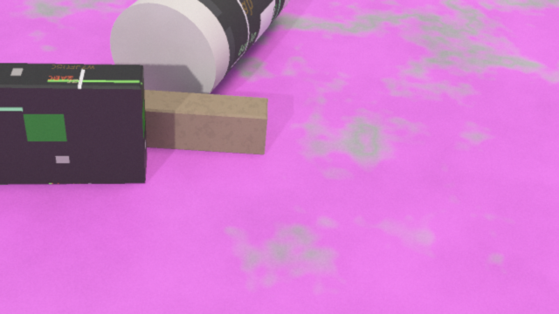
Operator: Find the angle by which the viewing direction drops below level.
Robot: 37°
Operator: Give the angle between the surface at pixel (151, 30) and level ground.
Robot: 90°
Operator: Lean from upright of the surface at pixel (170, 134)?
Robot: 0°
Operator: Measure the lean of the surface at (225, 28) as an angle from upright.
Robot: 29°
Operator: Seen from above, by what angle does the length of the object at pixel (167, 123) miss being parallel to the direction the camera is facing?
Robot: 86°
